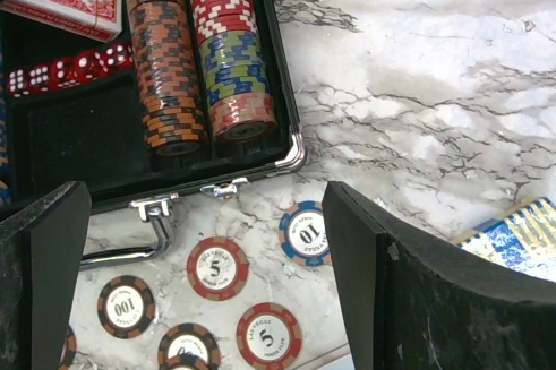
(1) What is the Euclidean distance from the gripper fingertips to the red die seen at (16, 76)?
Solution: 10.0in.
